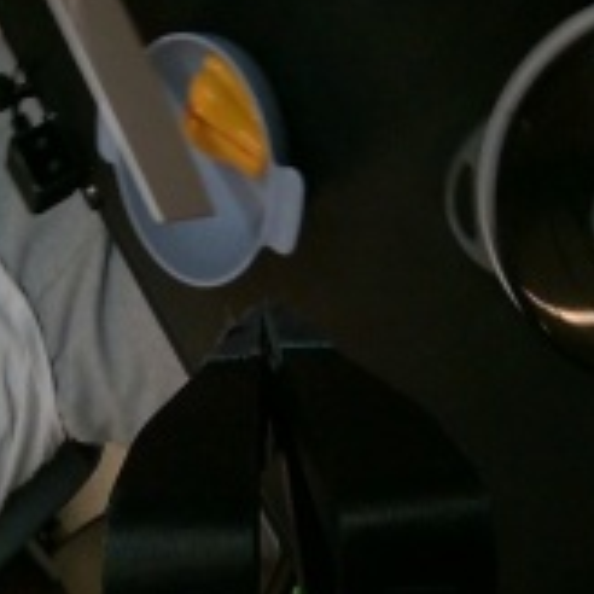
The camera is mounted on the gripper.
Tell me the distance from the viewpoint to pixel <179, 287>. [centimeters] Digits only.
44.9
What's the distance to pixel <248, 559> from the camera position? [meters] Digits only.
0.071
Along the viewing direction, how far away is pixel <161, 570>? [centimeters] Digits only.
7.0
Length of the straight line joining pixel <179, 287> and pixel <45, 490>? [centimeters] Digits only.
63.0
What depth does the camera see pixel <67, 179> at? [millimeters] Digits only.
448
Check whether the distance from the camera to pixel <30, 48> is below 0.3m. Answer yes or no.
No
